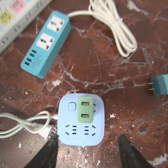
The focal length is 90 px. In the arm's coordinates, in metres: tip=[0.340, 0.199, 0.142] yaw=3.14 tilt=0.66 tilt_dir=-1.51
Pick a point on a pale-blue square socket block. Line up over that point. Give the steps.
Pale-blue square socket block: at (81, 135)
Where the gripper would land: (87, 125)
Offset right in the image ≈ -0.015 m
Offset up in the image ≈ -0.025 m
Image right, in the arm's axes = (cos(yaw), sin(yaw)) = (cos(3.14), sin(3.14)) = (-1.000, 0.002)
Image up, in the arm's axes = (-sin(yaw), cos(yaw)) = (-0.002, -1.000)
Move = offset right × image right + offset up × image up = -0.015 × (-1.000, 0.002) + (-0.025) × (-0.002, -1.000) = (0.015, 0.025) m
Goal = tip + move = (0.340, 0.199) + (0.015, 0.025) = (0.355, 0.224) m
Distance to move = √(0.015² + 0.025²) = 0.029 m
Lined up before moving (within 0.02 m)? 0.029 ≥ 0.02, so no
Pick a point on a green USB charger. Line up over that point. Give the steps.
Green USB charger: at (85, 109)
Where the gripper would land: (87, 125)
Offset right in the image ≈ -0.004 m
Offset up in the image ≈ 0.024 m
Image right, in the arm's axes = (cos(yaw), sin(yaw)) = (cos(3.14), sin(3.14)) = (-1.000, 0.002)
Image up, in the arm's axes = (-sin(yaw), cos(yaw)) = (-0.002, -1.000)
Move = offset right × image right + offset up × image up = -0.004 × (-1.000, 0.002) + 0.024 × (-0.002, -1.000) = (0.004, -0.024) m
Goal = tip + move = (0.340, 0.199) + (0.004, -0.024) = (0.344, 0.175) m
Distance to move = √(0.004² + (-0.024)²) = 0.024 m
Lined up before moving (within 0.02 m)? 0.024 ≥ 0.02, so no
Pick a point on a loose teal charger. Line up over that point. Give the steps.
Loose teal charger: at (165, 84)
Where the gripper would land: (87, 125)
Offset right in the image ≈ 0.171 m
Offset up in the image ≈ 0.071 m
Image right, in the arm's axes = (cos(yaw), sin(yaw)) = (cos(3.14), sin(3.14)) = (-1.000, 0.002)
Image up, in the arm's axes = (-sin(yaw), cos(yaw)) = (-0.002, -1.000)
Move = offset right × image right + offset up × image up = 0.171 × (-1.000, 0.002) + 0.071 × (-0.002, -1.000) = (-0.171, -0.071) m
Goal = tip + move = (0.340, 0.199) + (-0.171, -0.071) = (0.169, 0.128) m
Distance to move = √((-0.171)² + (-0.071)²) = 0.185 m
Lined up before moving (within 0.02 m)? 0.185 ≥ 0.02, so no
